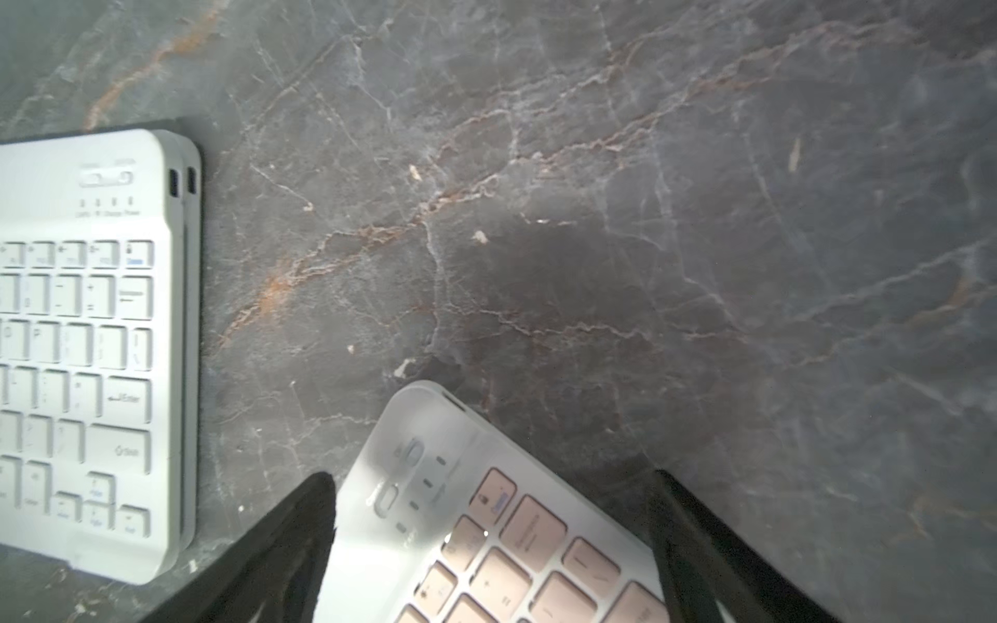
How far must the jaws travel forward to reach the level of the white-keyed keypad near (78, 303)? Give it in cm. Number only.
5.8

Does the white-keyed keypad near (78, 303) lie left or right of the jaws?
left

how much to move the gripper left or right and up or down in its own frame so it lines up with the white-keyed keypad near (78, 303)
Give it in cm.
16.4 left and 2.6 up

